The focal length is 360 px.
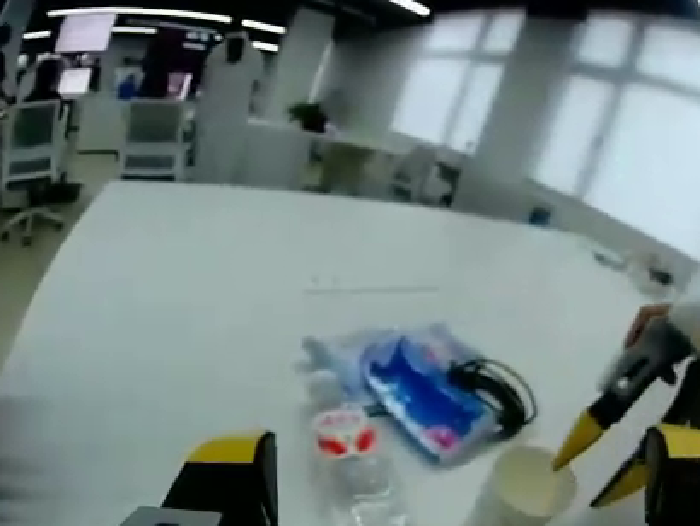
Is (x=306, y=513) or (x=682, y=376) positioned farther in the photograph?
(x=682, y=376)

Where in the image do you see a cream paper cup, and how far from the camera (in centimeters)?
[523, 496], 18.8 centimeters

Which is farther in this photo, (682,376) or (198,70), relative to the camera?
(198,70)

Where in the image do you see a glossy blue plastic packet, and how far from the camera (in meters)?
(419,390), 0.365 meters

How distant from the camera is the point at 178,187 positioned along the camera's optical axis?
36.48 inches

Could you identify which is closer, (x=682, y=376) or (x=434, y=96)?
(x=682, y=376)

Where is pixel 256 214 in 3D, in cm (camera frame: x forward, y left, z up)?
(86.1, 23.0, 11.6)

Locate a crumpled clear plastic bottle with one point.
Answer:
(352, 480)

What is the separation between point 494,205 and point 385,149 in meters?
1.682

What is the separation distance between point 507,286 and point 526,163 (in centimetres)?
245.1

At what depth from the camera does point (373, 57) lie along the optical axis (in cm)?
506.6

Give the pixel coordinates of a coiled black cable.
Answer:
(497,388)

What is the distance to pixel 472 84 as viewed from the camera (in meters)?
3.332

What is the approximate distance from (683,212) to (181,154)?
339.1cm

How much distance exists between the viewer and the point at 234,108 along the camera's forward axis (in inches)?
92.62

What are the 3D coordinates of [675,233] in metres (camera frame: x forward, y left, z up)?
(1.669, -2.089, 0.237)

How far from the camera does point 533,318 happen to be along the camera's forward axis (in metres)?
0.652

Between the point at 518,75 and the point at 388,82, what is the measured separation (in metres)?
2.208

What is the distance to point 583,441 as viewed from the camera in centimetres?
18.1

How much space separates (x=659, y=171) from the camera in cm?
175.5

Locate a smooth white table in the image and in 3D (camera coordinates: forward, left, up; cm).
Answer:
(195, 287), at (50.7, 23.4, -3.3)

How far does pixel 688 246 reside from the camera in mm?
1577
